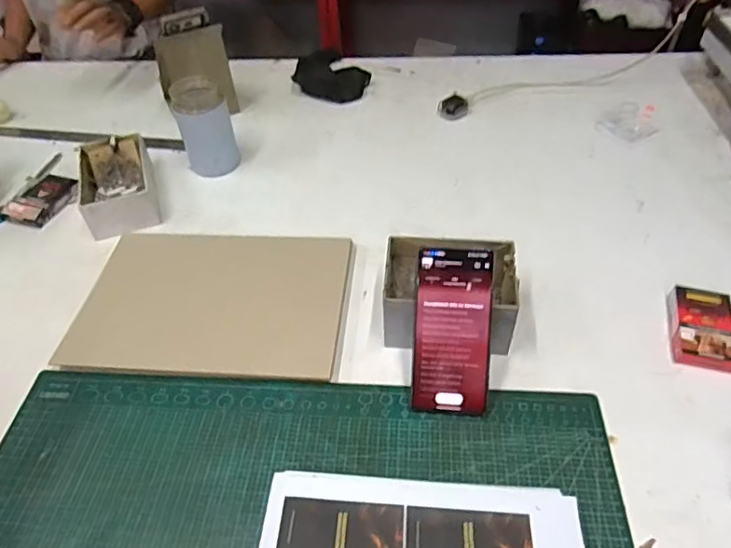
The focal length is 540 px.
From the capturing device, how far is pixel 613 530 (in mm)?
453

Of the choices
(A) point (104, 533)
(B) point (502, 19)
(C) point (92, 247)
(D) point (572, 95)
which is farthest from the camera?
(B) point (502, 19)

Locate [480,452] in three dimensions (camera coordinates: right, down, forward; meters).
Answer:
(0.108, 0.168, 0.506)

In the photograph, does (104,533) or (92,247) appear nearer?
(104,533)

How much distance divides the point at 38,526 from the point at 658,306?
0.667 meters

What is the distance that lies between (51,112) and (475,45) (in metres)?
1.538

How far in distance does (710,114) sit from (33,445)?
1084 mm

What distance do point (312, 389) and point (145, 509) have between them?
0.612 feet

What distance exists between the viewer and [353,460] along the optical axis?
507mm

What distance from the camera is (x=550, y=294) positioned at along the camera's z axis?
63.8 centimetres

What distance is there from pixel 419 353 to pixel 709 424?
287 mm

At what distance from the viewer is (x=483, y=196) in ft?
2.575

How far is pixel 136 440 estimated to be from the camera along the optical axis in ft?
1.742

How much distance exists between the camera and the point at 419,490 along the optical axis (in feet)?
1.447

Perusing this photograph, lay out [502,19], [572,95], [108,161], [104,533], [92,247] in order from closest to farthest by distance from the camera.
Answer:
[104,533]
[92,247]
[108,161]
[572,95]
[502,19]

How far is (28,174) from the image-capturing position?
868mm

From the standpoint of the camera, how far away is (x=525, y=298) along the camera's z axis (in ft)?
2.079

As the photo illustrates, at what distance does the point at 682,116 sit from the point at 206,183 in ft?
2.593

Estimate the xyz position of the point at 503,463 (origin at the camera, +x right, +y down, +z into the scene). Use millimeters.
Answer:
(128, 175, 497)

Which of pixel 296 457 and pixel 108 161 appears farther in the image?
pixel 108 161

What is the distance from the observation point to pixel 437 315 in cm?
52.6

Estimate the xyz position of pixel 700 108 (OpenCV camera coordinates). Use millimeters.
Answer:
(575, -284, 925)
